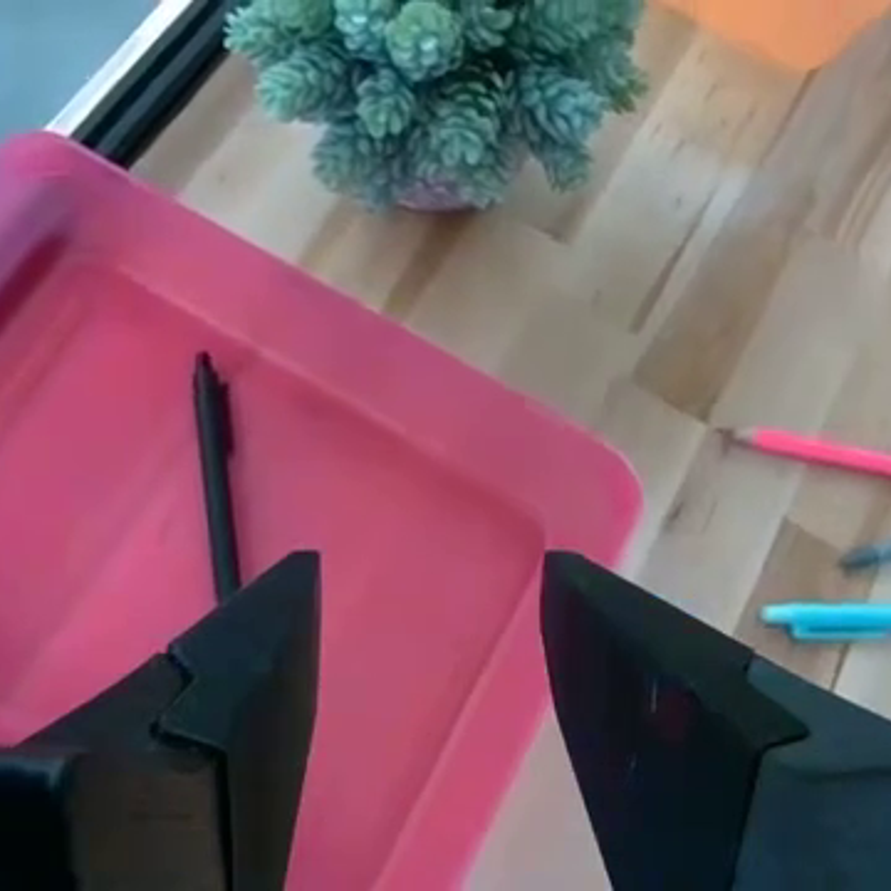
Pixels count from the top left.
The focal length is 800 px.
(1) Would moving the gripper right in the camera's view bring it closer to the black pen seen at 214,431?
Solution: No
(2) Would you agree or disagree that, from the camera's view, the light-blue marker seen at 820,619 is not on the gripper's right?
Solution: Disagree
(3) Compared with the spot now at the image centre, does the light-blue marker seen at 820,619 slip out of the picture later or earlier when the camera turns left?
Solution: Earlier
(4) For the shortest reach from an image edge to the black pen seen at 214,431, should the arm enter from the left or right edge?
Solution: Left
